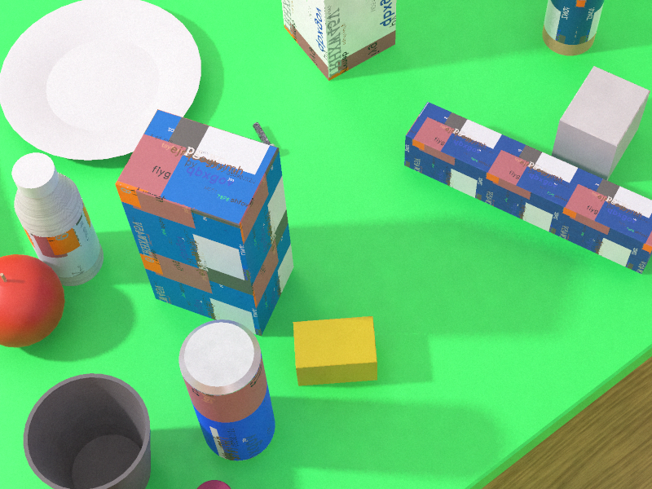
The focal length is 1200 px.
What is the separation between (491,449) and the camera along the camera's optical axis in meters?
0.873

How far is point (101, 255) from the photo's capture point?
955 millimetres

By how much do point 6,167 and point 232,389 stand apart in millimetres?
360

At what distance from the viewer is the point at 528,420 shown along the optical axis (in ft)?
2.898

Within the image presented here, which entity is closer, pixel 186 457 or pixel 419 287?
pixel 186 457

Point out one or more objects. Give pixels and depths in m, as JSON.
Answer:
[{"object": "bottle", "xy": [56, 220], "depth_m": 0.870}, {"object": "cup", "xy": [90, 435], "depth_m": 0.878}]

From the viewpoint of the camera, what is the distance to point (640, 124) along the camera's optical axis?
3.305 feet

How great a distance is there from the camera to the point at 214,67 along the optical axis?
41.45 inches

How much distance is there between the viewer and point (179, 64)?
1041mm

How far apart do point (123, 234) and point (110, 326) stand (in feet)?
0.270

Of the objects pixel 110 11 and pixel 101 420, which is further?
pixel 110 11

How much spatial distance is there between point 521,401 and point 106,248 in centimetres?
34.9

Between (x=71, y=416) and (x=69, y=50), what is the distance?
0.364 meters

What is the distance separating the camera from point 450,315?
0.927 meters

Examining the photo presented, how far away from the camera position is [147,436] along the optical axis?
2.631ft

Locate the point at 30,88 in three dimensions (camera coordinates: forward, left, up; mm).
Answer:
(1037, 255, 135)

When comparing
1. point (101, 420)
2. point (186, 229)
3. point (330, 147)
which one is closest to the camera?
point (186, 229)

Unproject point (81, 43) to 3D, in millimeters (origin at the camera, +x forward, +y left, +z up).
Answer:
(1066, 216, 178)
